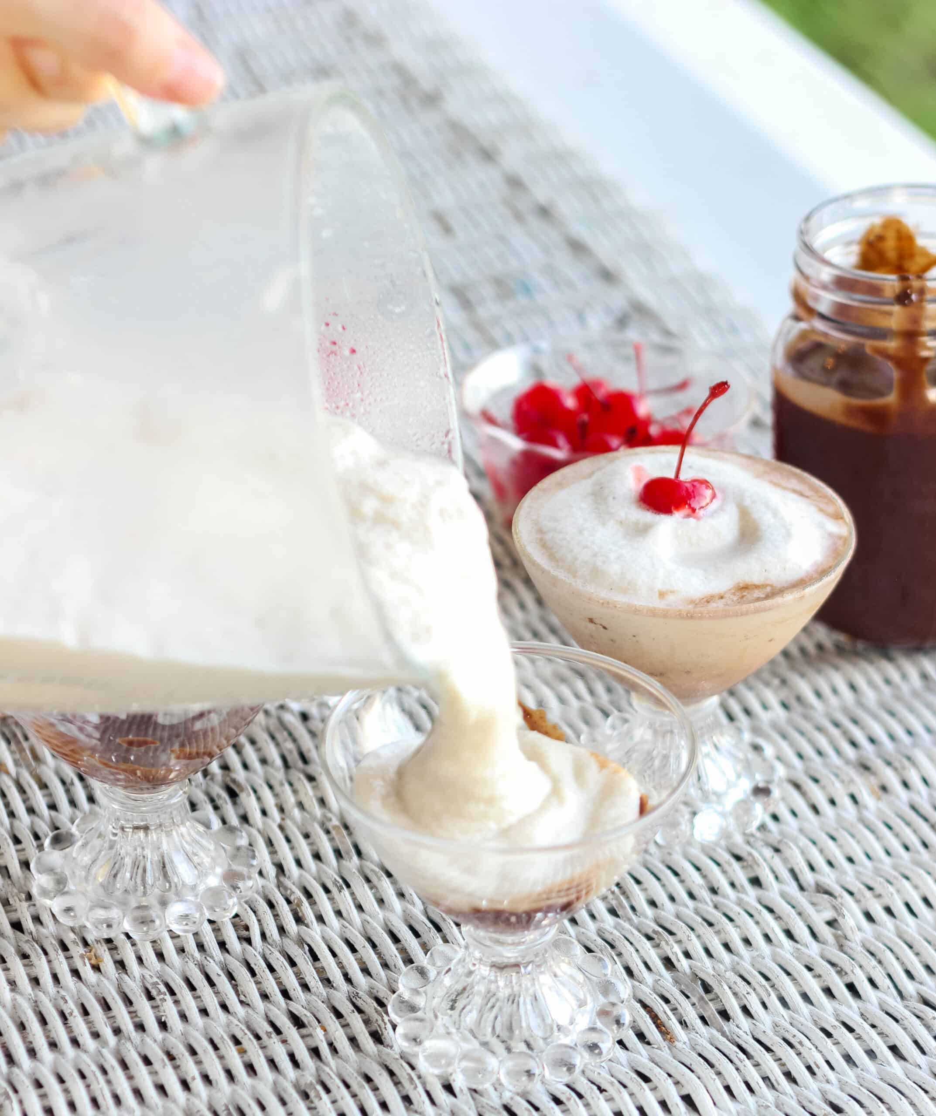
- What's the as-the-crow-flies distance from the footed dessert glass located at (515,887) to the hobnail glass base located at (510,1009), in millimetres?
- About 60 mm
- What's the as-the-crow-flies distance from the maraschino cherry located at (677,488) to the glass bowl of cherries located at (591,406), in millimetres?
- About 122 mm
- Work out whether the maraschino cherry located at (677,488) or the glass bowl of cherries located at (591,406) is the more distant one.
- The glass bowl of cherries
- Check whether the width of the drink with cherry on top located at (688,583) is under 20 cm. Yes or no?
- Yes
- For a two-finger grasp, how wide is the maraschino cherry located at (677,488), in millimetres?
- About 18 mm
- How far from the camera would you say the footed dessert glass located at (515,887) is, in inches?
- About 20.0 in
